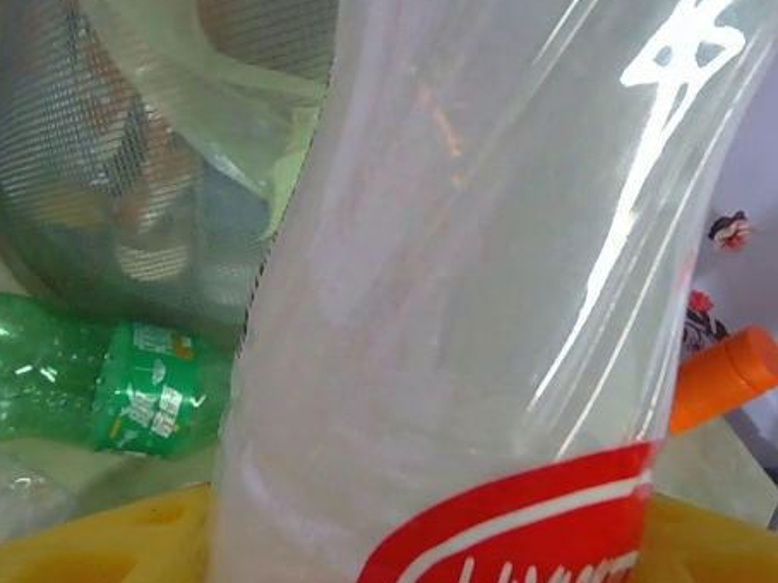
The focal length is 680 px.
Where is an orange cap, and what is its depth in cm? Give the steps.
Location: (730, 374)
Endpoints: (706, 349), (735, 407)
Apparent span = sqrt((735 - 706)**2 + (407 - 349)**2) = 65 px
Actual span ~ 5.1 cm
Depth = focal length * actual span / apparent span = 680 * 5.1 / 65 = 53.4 cm
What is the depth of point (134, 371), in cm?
29.2
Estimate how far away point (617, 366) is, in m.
0.065
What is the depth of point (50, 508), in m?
0.296
